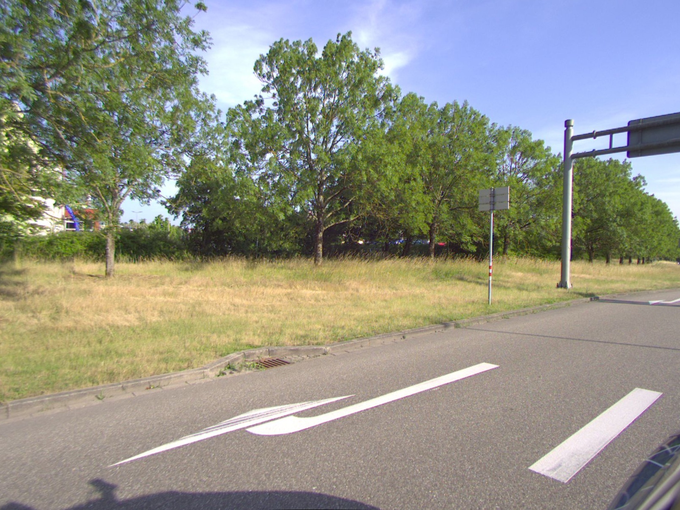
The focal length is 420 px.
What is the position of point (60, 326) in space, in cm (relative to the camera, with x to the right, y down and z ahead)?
(-489, 120, 716)

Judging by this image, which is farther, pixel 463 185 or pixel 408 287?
pixel 463 185

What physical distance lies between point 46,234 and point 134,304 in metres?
18.0

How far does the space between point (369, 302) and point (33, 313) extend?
798 cm

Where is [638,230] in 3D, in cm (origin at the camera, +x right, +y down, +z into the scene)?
(2998, -243, 4402)

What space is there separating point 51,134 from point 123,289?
402 cm

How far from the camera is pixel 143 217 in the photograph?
29.3 feet

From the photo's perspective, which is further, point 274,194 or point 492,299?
point 274,194

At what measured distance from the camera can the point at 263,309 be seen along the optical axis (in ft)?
33.3

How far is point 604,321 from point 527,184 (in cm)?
2667

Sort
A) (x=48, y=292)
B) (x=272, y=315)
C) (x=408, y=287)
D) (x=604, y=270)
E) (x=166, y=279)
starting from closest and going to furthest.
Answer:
(x=272, y=315), (x=48, y=292), (x=166, y=279), (x=408, y=287), (x=604, y=270)

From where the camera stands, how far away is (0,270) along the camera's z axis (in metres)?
13.0

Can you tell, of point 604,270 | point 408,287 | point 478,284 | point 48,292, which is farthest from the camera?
point 604,270

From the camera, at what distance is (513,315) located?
1086 centimetres

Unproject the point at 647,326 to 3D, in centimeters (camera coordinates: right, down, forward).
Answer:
(659, 147, 943)

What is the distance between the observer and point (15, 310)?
848cm

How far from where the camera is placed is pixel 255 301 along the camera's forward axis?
10.9 meters

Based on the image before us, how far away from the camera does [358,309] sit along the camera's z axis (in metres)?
10.8

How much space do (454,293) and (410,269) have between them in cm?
381

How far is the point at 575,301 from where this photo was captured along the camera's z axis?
14.5 m

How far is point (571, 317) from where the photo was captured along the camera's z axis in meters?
10.7

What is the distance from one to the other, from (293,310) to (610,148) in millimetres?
16103

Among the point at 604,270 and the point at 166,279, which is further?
the point at 604,270
